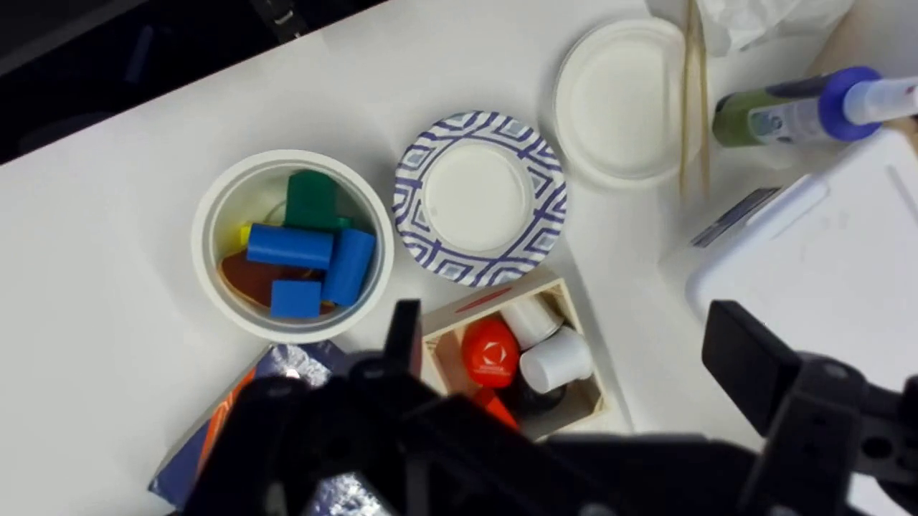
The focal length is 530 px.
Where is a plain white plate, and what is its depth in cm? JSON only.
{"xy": [620, 101], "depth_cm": 48.6}
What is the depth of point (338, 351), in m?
0.47
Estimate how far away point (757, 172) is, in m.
0.51
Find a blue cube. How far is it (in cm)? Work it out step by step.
Position in the image: (295, 298)
Edges: (271, 299), (320, 300)
Span in pixels = sqrt((320 - 271)^2 + (300 - 299)^2) = 49 px
True span: about 3.8 cm
Distance from the camera = focal length * true span / span in pixels = 530 * 3.8 / 49 = 41.1 cm
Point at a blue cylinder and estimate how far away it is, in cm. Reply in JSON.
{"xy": [290, 246], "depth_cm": 40.9}
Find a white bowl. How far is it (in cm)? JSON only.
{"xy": [202, 236], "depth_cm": 40.4}
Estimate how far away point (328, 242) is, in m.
0.41
